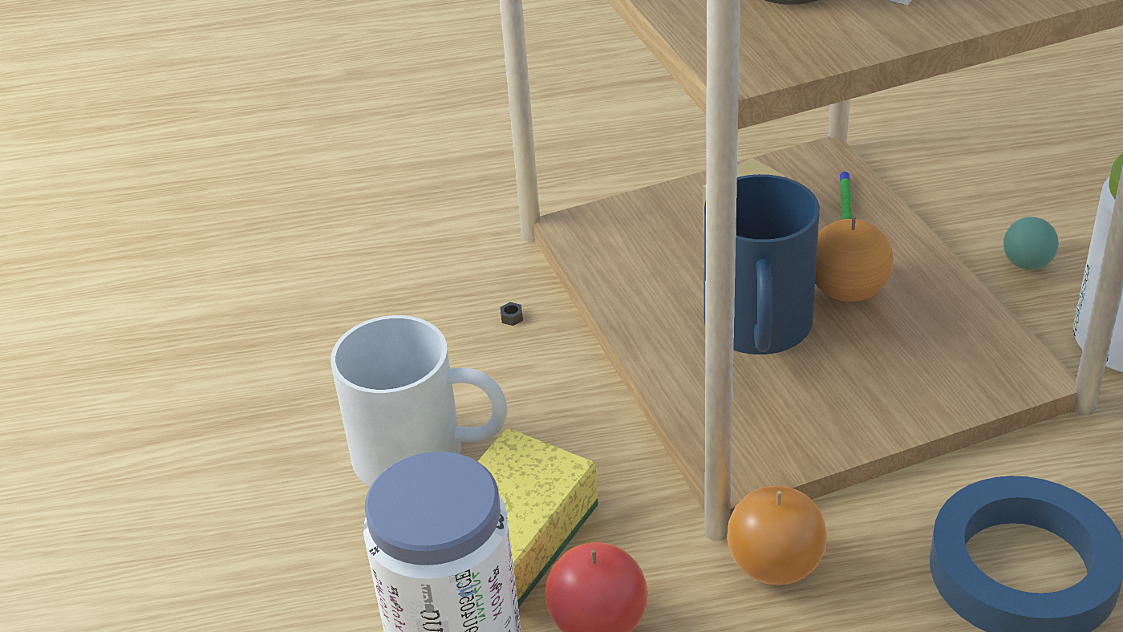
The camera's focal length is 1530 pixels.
[request] how far between pixel x=787, y=509 and the mug at x=410, y=407
[reply] 24.5 centimetres
[request] Order the mug at x=410, y=407 and the jar at x=440, y=547 by distance to the camera: which is closest?
[reply] the jar
[request] Say the depth of the ball at x=1031, y=243.
[reply] 113.5 centimetres
[request] How far would I have to move to get from the ball at x=1031, y=243 to the jar at x=440, y=547 in a straight line?
[reply] 56.4 centimetres
[request] How far is pixel x=679, y=261 beyond pixel x=787, y=509 as seen from the camera?
[reply] 24.9 centimetres
